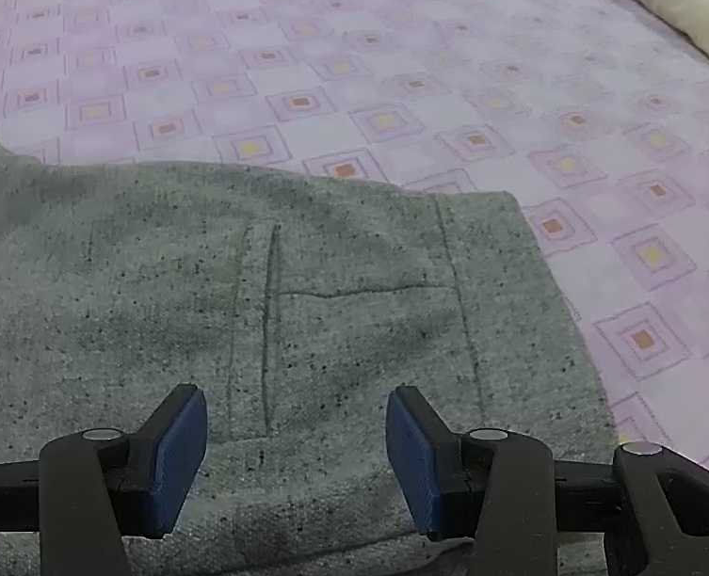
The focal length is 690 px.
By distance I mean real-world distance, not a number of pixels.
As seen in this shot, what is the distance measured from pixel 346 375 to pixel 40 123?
282mm

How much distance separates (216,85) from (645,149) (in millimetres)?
270

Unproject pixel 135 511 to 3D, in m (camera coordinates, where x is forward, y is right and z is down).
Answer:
(0.086, -0.028, 0.030)

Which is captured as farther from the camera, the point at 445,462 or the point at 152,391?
the point at 152,391

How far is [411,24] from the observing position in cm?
51.3

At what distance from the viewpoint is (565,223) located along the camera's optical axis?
1.100 ft

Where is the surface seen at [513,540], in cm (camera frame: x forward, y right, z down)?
(7.1, 1.7, 2.7)

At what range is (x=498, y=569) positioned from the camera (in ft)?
0.217

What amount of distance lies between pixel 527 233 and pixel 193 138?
197 mm

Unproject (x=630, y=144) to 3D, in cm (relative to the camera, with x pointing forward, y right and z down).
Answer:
(39.6, 16.8, -8.4)

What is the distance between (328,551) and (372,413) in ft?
0.169

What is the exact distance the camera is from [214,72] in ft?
1.444

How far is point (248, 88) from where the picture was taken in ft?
1.380

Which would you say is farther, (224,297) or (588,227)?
(588,227)

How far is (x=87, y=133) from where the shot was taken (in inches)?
14.89

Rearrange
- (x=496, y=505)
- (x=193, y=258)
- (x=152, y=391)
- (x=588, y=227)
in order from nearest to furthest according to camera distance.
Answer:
(x=496, y=505) → (x=152, y=391) → (x=193, y=258) → (x=588, y=227)

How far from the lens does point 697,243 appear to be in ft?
1.086

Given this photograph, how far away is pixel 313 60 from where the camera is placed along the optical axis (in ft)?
1.491

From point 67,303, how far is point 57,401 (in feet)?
0.133

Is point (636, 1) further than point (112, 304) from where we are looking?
Yes

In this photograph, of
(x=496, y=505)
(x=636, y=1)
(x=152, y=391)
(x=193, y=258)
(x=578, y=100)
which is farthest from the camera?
(x=636, y=1)

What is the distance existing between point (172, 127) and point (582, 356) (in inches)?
10.64

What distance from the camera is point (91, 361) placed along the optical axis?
0.214 meters
